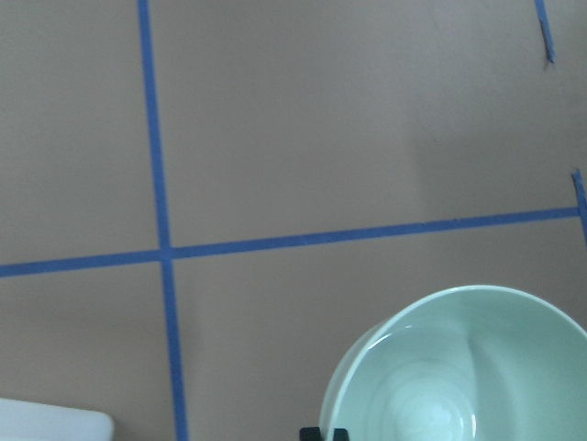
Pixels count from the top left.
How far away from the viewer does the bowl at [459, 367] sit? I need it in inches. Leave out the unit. 9
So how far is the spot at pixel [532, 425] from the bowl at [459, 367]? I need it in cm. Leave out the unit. 4
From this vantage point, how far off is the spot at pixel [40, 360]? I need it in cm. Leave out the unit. 34
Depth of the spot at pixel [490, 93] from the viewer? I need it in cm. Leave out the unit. 42
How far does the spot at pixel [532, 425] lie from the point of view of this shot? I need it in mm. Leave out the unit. 207
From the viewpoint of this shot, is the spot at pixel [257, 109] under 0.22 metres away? no
